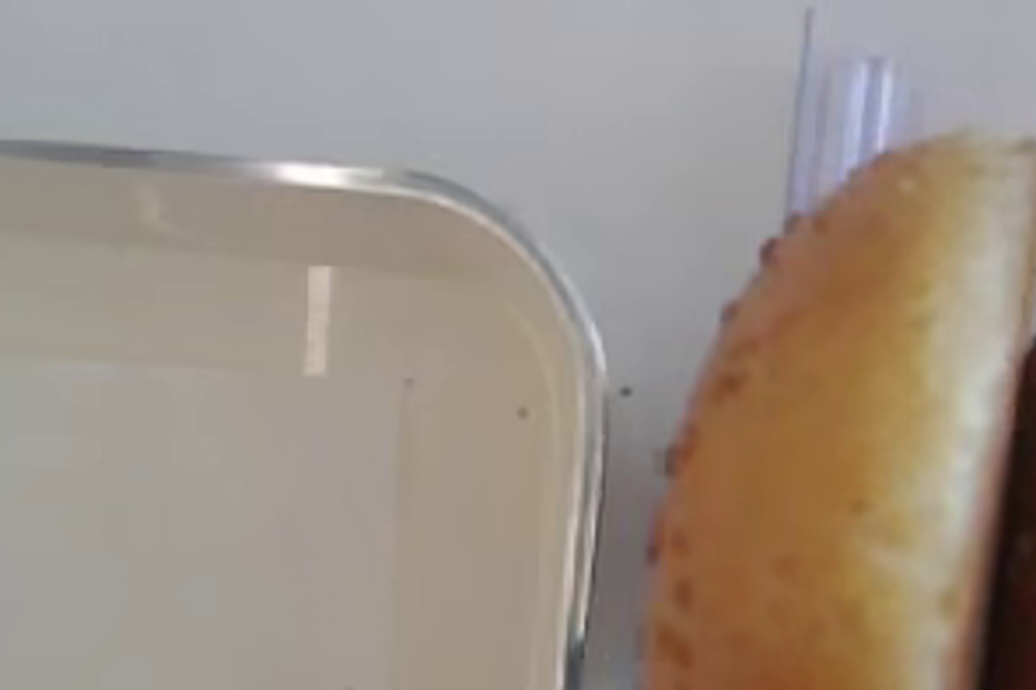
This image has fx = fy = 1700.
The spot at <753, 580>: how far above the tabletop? approximately 98 mm
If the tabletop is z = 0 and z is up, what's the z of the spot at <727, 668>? approximately 97 mm
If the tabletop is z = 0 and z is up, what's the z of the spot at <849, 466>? approximately 98 mm
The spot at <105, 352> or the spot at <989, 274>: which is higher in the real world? the spot at <989, 274>
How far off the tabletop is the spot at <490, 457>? approximately 0 mm
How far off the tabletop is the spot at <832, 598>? approximately 101 mm
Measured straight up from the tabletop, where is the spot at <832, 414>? approximately 96 mm
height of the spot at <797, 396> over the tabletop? approximately 94 mm
